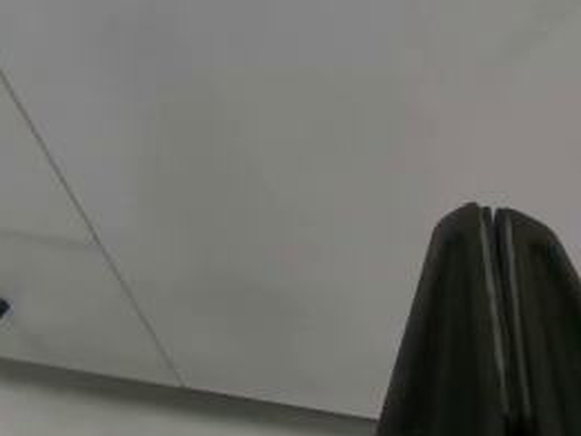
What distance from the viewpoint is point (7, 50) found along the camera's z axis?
45.1 cm

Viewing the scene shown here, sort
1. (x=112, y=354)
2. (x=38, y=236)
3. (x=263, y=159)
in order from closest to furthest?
(x=263, y=159) → (x=38, y=236) → (x=112, y=354)

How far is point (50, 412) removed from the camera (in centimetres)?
83.6

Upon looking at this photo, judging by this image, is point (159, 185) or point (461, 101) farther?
point (159, 185)

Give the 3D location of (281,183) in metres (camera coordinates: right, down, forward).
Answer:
(-0.003, -0.021, 0.464)

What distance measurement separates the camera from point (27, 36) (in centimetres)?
43.8

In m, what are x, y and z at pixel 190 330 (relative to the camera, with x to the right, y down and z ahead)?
(-0.079, 0.094, 0.630)

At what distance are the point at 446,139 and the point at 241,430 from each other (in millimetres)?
480

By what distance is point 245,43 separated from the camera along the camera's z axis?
39.3 centimetres

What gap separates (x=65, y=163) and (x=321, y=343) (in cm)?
22.9

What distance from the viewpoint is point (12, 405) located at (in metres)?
0.853

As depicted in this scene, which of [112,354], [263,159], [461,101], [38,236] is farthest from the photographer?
[112,354]

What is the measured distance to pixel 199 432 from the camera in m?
0.783

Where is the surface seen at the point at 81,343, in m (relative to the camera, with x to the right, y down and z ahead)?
(-0.184, 0.115, 0.705)

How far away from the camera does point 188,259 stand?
21.78 inches

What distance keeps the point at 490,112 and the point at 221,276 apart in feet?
0.848

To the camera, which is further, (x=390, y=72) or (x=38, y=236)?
(x=38, y=236)

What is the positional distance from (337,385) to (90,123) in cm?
30.3

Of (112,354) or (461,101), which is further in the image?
(112,354)

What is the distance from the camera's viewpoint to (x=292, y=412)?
2.548 ft

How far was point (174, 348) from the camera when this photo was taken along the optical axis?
0.661m

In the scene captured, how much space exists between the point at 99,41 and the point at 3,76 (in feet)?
0.266

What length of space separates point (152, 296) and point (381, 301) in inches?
7.50
